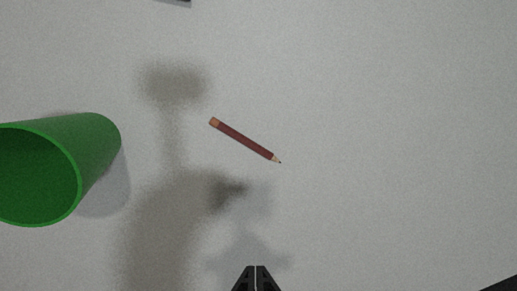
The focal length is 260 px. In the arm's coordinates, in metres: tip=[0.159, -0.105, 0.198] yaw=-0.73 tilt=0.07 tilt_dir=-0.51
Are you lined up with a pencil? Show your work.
Pencil: at (242, 139)
Going straight down, the gripper lands at: (243, 160)
Offset right in the picture ≈ -0.001 m
Offset up in the picture ≈ 0.029 m
Picture right, in the arm's axes = (cos(yaw), sin(yaw)) = (cos(-0.73), sin(-0.73)) = (0.745, -0.667)
Picture up, in the arm's axes = (-sin(yaw), cos(yaw)) = (0.667, 0.745)
Move = offset right × picture right + offset up × picture up = -0.001 × (0.745, -0.667) + 0.029 × (0.667, 0.745) = (0.019, 0.022) m
Goal = tip + move = (0.159, -0.105) + (0.019, 0.022) = (0.178, -0.083) m
Distance to move = √(0.019² + 0.022²) = 0.029 m
Lined up (within 0.02 m)? 0.029 ≥ 0.02, so no
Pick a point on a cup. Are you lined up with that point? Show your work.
Cup: at (47, 170)
Going straight down, the gripper lands at: (243, 160)
Offset right in the picture ≈ -0.190 m
Offset up in the picture ≈ 0.015 m, ignoring height (the point only appears below the landing spot because of the viewpoint)
Picture right, in the arm's axes = (cos(yaw), sin(yaw)) = (cos(-0.73), sin(-0.73)) = (0.745, -0.667)
Picture up, in the arm's axes = (-sin(yaw), cos(yaw)) = (0.667, 0.745)
Move = offset right × picture right + offset up × picture up = -0.190 × (0.745, -0.667) + 0.015 × (0.667, 0.745) = (-0.132, 0.138) m
Goal = tip + move = (0.159, -0.105) + (-0.132, 0.138) = (0.027, 0.033) m
Distance to move = √((-0.132)² + 0.138²) = 0.191 m
Lined up (within 0.02 m)? 0.191 ≥ 0.02, so no
